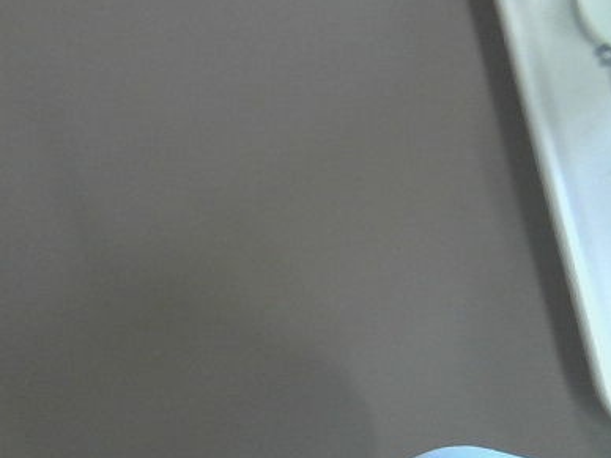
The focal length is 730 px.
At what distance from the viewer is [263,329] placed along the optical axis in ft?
0.832

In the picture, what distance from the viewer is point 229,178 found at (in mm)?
256

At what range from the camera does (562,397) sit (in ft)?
0.860

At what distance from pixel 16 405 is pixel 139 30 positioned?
0.440ft

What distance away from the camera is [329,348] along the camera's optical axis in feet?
0.838

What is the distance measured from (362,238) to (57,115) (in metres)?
0.114

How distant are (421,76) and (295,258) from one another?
81mm

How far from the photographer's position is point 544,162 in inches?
10.38

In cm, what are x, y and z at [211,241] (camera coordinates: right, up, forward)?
(-3.2, -0.4, 25.4)

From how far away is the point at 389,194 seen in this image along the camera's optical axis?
0.261 metres

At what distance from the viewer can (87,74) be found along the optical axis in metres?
0.254

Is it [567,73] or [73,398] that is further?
[567,73]

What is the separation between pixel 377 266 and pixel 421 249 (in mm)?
17

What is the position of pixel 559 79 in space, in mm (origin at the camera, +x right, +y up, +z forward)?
(93, 55, 267)

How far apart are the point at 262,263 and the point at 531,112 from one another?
11.1 cm

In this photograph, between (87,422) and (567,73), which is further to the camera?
(567,73)

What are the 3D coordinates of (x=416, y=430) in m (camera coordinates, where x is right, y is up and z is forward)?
(0.039, -0.071, 0.257)

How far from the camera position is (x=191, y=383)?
0.820 ft

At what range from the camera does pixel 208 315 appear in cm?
25.2

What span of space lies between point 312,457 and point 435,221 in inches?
3.68
